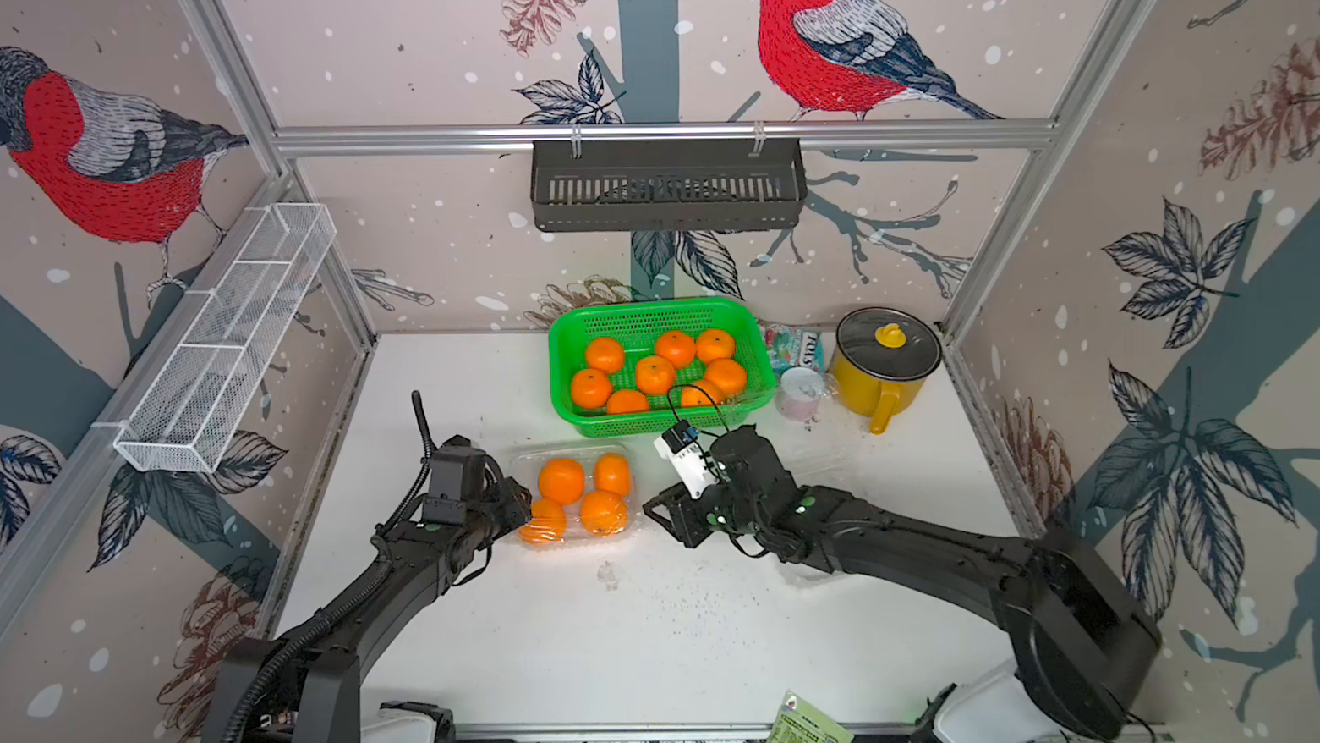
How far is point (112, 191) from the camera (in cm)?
68.8
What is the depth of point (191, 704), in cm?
78.9
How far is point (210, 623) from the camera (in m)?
0.83
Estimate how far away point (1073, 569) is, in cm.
46.4
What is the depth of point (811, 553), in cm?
62.9
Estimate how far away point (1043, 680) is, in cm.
45.5
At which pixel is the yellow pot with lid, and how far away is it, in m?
(883, 355), 1.026 m
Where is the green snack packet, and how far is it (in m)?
(792, 345), 1.160 m
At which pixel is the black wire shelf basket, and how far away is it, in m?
(584, 185), 1.078 m
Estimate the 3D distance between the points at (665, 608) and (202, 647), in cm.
62.0
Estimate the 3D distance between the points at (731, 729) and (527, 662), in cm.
28.5
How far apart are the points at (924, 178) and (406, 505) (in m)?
0.95
